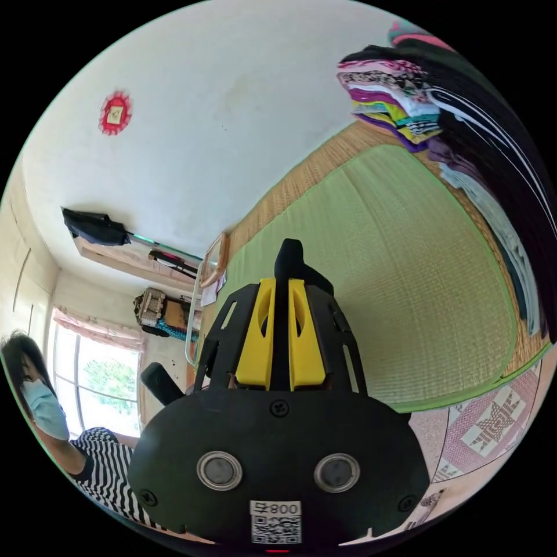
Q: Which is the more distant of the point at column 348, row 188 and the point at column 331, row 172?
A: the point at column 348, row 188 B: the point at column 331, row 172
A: B
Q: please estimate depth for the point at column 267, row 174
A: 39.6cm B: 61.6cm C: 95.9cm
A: C
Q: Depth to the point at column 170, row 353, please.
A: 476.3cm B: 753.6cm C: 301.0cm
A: C
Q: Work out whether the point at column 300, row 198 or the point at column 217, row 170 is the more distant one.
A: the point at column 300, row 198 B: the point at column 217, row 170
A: B
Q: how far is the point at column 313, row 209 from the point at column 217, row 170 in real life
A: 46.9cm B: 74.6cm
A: B
